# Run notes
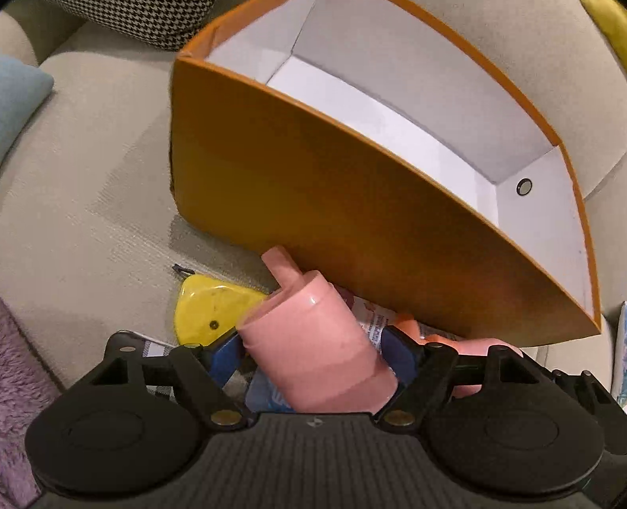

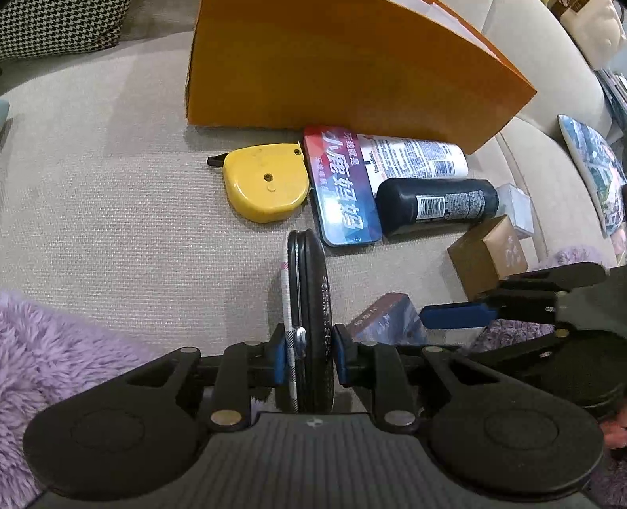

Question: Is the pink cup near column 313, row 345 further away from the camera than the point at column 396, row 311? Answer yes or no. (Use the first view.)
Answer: no

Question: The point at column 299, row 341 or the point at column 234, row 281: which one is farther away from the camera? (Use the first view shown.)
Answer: the point at column 234, row 281

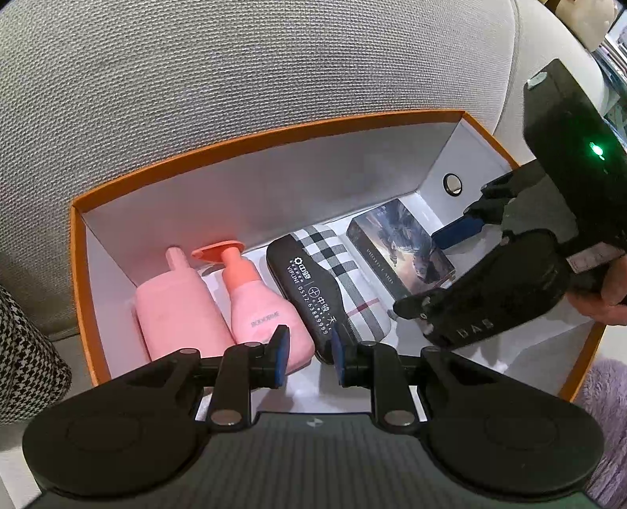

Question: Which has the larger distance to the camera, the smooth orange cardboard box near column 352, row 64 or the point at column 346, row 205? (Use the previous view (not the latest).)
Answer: the point at column 346, row 205

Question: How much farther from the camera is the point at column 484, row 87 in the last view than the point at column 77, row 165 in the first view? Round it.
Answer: 0.08 metres

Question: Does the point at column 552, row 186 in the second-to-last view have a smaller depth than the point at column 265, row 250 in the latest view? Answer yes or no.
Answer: no

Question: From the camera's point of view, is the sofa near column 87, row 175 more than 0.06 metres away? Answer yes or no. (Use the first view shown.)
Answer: yes

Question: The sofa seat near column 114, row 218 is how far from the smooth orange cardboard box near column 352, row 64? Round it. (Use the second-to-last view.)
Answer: 0.18 metres

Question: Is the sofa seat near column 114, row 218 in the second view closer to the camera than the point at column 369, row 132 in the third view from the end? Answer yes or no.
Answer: yes

